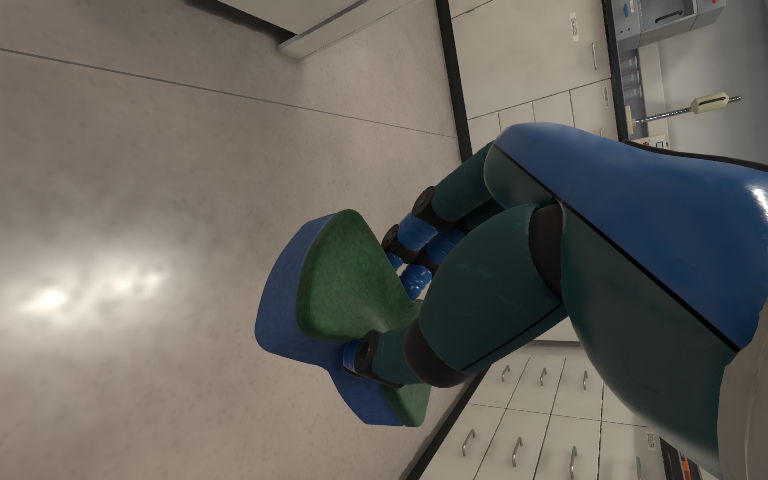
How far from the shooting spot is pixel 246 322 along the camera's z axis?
95.3cm

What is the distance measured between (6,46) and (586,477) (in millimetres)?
1816

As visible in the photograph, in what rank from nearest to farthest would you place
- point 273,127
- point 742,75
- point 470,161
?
point 470,161, point 273,127, point 742,75

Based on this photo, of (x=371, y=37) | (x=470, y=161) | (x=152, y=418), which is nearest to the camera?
(x=470, y=161)

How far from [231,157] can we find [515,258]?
3.303ft

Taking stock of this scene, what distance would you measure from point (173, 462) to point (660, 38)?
294.3cm

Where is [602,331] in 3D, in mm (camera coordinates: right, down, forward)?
(37, 16, 64)

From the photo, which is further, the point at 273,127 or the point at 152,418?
the point at 273,127

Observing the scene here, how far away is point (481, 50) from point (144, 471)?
2.359 meters

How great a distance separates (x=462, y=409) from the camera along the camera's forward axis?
1895 millimetres

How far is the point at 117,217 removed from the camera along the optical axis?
0.735 metres

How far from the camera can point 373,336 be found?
137mm

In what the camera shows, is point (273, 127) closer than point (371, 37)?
Yes

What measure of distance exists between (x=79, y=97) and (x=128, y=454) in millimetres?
678

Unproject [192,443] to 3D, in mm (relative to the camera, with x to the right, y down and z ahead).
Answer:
(-413, 438, 808)

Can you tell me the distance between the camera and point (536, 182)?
0.093 metres

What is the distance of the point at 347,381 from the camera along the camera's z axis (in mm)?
169

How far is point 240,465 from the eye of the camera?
0.896 metres

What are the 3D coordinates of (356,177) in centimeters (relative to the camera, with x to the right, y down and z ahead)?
(-10.4, -23.7, 142.5)

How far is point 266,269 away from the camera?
3.359 ft

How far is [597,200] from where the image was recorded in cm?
7.0

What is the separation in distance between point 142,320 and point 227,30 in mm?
766

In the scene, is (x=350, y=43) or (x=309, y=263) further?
(x=350, y=43)
